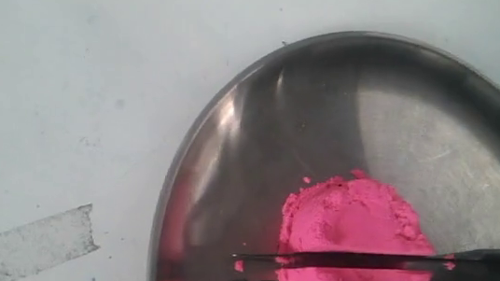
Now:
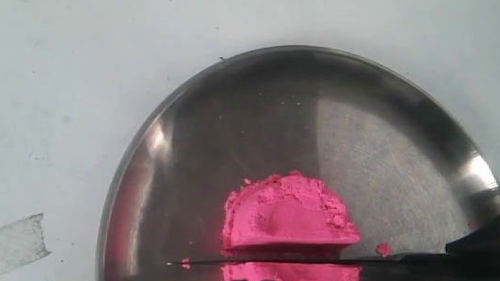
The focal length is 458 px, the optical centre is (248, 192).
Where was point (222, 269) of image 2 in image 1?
[277, 272]
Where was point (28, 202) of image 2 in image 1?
[77, 191]
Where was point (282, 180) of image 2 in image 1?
[349, 184]
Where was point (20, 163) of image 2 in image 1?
[69, 149]
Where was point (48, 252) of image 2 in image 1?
[97, 247]
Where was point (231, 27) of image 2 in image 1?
[295, 10]
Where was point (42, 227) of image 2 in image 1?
[91, 219]
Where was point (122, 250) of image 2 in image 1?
[175, 249]
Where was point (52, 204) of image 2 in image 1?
[102, 195]
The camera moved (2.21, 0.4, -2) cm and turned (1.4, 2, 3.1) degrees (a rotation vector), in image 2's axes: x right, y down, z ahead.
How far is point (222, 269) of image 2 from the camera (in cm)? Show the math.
In image 1: (277, 272)
Lens distortion: small
Without the rotation = (277, 272) rotated by (-1.4, -2, -3.1) degrees = (266, 282)
Shift in x = 266 - 222 = 44 px
Pixels from centre = 266 - 248 = 18 px
Depth = (focal length * move right - pixels from centre * move ahead) / shift = (458 * 2.21 - 18 * (-2)) / 44 = (1012.18 - (-36)) / 44 = 1048.18 / 44 = 23.8 cm
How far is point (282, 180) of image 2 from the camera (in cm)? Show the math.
In image 1: (349, 184)
Lens distortion: small
Without the rotation = (349, 184) rotated by (-1.4, -2, -3.1) degrees = (332, 190)
Shift in x = 332 - 282 = 50 px
Pixels from centre = 332 - 248 = 84 px
Depth = (focal length * move right - pixels from centre * move ahead) / shift = (458 * 2.21 - 84 * (-2)) / 50 = (1012.18 - (-168)) / 50 = 1180.18 / 50 = 23.6 cm
